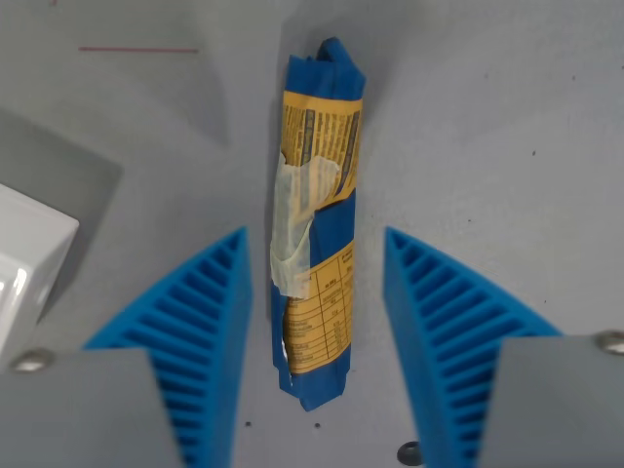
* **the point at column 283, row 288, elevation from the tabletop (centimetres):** 3
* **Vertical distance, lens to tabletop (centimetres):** 24
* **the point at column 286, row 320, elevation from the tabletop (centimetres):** 3
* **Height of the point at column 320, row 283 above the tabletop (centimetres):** 3
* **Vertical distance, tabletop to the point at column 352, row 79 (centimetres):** 3
